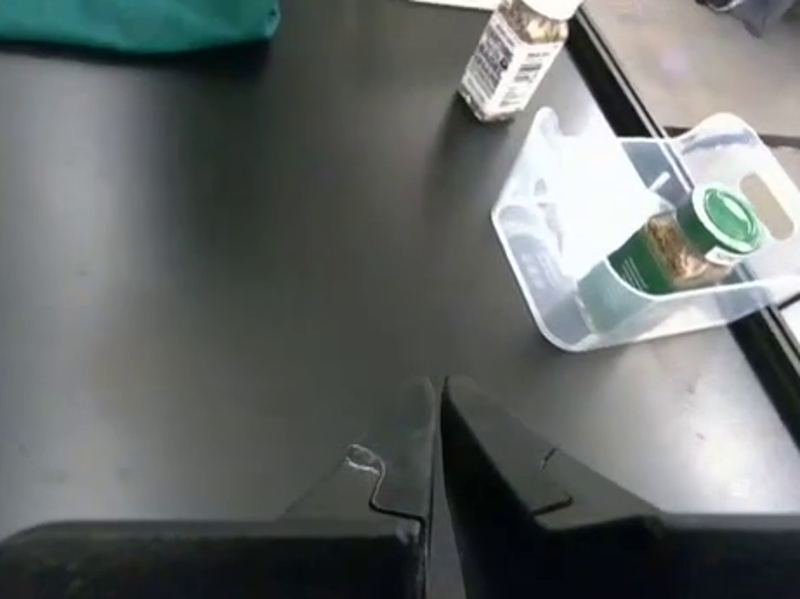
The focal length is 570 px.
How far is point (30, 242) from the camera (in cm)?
29.4
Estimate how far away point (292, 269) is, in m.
0.33
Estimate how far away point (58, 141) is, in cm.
32.9
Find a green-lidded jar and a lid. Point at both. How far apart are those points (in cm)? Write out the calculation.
Green-lidded jar: pixel (682, 252), depth ≈ 30.7 cm
Lid: pixel (717, 219), depth ≈ 29.3 cm
Gap in the image plane ≈ 1.9 cm
Depth gap = 30.7 - 29.3 = 1.4 cm
Total distance = sqrt(gap in the image plane^2 + depth gap^2) = sqrt(1.9^2 + 1.4^2) = 2.4 cm
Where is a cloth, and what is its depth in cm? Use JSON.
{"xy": [115, 25], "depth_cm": 36.9}
